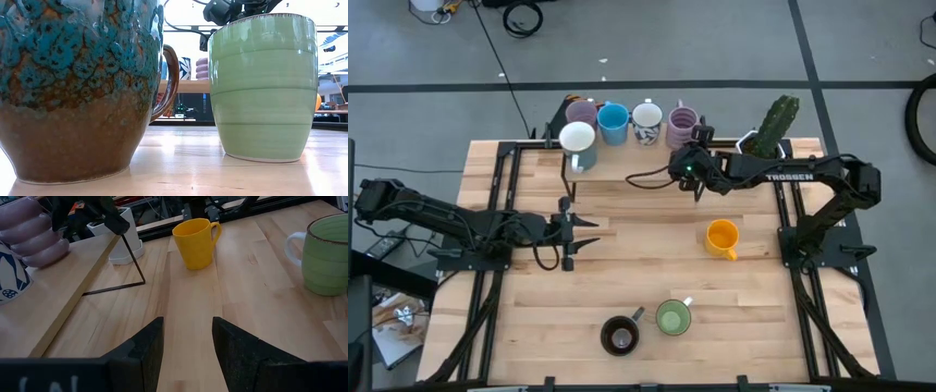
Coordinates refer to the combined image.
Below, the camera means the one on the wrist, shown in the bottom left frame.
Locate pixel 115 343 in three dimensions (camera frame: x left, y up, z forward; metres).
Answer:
(0.116, -0.093, 0.340)

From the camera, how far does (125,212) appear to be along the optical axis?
50.4 centimetres

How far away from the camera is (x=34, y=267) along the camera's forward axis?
32.8 centimetres

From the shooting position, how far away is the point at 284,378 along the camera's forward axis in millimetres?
48

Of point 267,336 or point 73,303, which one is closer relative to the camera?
point 73,303

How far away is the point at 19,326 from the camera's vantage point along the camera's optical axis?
8.17 inches

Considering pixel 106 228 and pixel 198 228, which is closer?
pixel 198 228

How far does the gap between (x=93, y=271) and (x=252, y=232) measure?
43.9cm

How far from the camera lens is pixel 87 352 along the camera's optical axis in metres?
0.34

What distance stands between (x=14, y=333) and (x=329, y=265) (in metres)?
0.41

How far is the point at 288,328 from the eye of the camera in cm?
26.7

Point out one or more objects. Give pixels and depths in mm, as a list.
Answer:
- orange mug (196, 242): 382 mm

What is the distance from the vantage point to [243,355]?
0.07 metres

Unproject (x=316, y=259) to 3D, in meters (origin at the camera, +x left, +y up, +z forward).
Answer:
(-0.203, 0.052, 0.251)

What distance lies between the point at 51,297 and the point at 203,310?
0.814ft

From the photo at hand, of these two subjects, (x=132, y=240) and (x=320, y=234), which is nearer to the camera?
(x=320, y=234)

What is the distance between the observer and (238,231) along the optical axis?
52.5 cm

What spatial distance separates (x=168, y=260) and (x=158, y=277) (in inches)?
2.98
